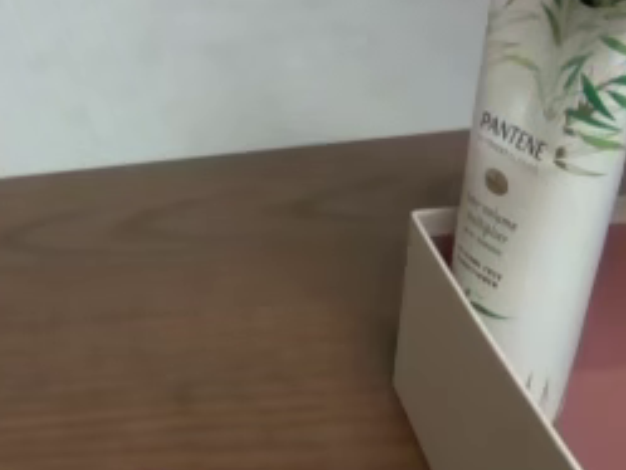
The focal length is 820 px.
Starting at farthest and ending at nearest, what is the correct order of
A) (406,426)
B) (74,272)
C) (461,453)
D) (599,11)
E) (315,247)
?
1. (315,247)
2. (74,272)
3. (406,426)
4. (461,453)
5. (599,11)

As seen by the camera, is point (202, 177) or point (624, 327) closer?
point (624, 327)

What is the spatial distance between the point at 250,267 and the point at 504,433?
0.247 meters

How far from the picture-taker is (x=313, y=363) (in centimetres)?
41.2

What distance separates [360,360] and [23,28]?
330mm

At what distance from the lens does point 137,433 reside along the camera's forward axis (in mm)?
358

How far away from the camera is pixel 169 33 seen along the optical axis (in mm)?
580

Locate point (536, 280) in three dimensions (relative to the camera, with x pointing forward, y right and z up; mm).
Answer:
(302, 76, -16)

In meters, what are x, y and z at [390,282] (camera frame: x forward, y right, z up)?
(0.482, 0.042, -0.028)

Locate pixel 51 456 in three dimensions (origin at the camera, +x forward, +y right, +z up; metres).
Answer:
(0.341, -0.115, -0.097)

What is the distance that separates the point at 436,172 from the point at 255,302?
0.219 meters

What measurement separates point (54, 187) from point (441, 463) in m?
0.365

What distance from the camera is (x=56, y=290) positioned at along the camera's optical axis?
0.460 metres

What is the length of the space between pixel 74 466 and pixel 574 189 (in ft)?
0.736

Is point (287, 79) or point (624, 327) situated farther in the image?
point (287, 79)

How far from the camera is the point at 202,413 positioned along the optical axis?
1.226 ft

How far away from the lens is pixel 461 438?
30.9 centimetres

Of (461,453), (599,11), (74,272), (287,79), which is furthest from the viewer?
(287,79)

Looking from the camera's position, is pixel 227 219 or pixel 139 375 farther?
pixel 227 219

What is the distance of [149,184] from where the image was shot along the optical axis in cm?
58.8

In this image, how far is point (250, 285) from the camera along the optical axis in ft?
1.549

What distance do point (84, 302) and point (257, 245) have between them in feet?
0.391

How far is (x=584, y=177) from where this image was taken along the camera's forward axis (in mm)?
284
